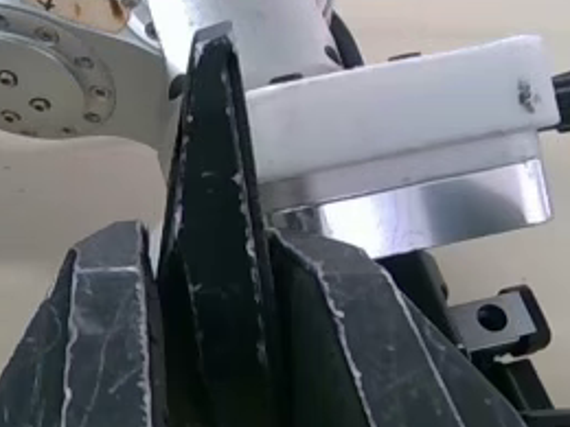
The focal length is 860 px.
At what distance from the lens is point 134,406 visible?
2.45 inches

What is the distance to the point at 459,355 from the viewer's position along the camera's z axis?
0.238 ft

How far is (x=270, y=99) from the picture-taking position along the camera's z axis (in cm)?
12.2

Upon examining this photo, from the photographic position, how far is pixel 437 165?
0.12 metres

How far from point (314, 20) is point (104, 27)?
0.163 ft

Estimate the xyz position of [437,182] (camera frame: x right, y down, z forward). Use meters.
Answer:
(0.021, -0.005, 0.122)

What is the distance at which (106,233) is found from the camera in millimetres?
84

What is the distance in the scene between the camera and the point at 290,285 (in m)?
0.09

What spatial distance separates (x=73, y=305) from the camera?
0.07 meters

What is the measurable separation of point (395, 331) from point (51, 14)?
5.96 inches

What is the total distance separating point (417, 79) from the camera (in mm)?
123

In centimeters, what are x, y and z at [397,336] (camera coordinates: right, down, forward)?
(0.9, 1.0, 7.3)

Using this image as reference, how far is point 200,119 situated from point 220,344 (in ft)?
0.07

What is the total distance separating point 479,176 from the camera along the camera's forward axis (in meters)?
0.12

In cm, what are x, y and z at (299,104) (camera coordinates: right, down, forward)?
(0.2, -1.6, 12.2)

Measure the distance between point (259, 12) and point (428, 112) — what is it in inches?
3.45
